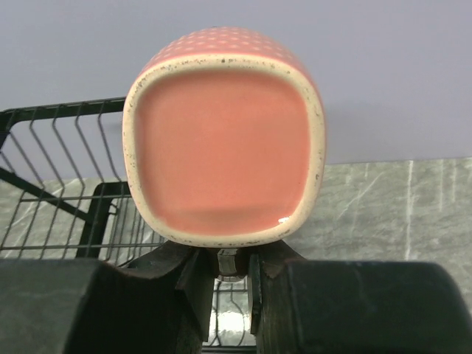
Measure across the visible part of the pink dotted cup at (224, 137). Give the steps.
Actual size ≈ 5.4 cm
Edges: (122, 137), (325, 137)
Size in the image = 325 − 122 = 203 px
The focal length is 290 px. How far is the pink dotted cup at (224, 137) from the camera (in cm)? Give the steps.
Distance = focal length × actual size / size in the image = 290 × 5.4 / 203 = 7.7 cm
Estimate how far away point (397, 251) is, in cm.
40.2
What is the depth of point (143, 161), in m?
0.080
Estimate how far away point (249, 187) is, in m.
0.082
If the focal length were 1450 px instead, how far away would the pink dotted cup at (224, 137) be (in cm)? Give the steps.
Distance = focal length × actual size / size in the image = 1450 × 5.4 / 203 = 38.6 cm
